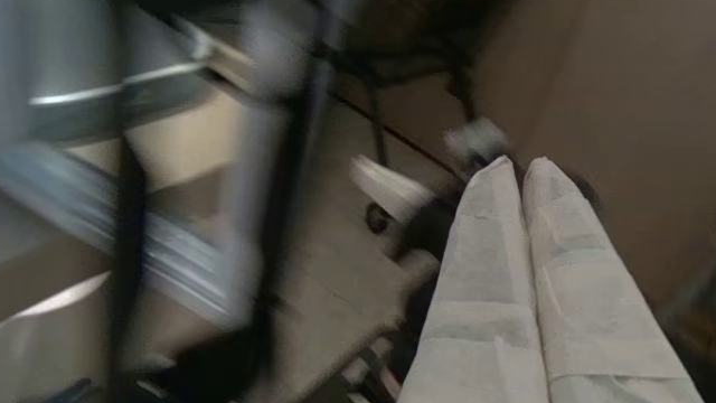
**Estimate the true distance between pixel <529, 28> and pixel <694, 144>.**
0.52 meters

**In terms of depth, which comes first from the camera: pixel <36, 222> or pixel <529, 28>?**
Pixel <36, 222>

**depth from camera for pixel <702, 76>**
1.66 meters

**What distance separates pixel <665, 12> from the camera?**
1.65 meters

**How far does pixel <621, 232> lie from the point of view of this shot?**
1.96 meters

**Give the depth of pixel <709, 102> relative to the camera.**
1.67 meters

**What's the z-distance of pixel <694, 144> from the camera?**
1.74 meters

